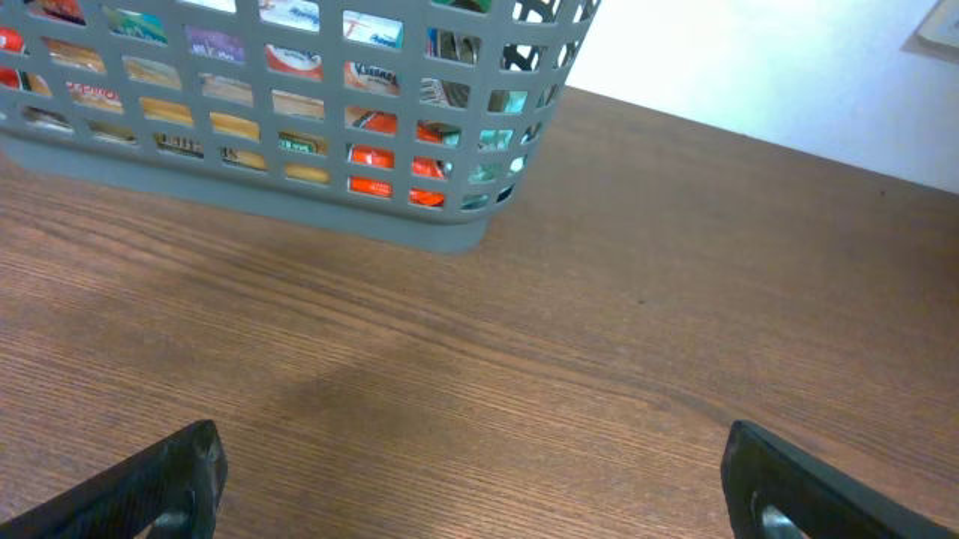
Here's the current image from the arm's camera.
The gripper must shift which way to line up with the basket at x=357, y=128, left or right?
Left

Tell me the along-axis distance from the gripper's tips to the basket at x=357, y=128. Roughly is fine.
8 inches

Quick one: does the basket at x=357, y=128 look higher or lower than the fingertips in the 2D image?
Higher

